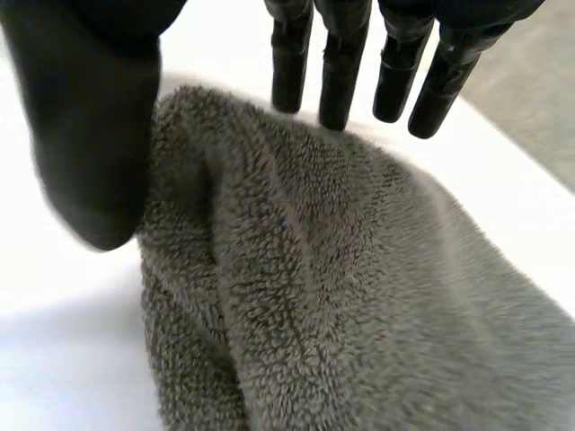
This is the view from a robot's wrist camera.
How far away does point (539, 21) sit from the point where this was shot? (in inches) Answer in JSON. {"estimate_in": 26.8}
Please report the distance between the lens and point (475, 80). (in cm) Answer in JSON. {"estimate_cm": 78.7}
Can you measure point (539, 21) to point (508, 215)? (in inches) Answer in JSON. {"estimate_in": 17.2}
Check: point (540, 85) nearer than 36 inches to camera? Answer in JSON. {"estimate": true}
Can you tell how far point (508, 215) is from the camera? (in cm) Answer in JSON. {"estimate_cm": 52.0}
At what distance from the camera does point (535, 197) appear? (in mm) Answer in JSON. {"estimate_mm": 559}
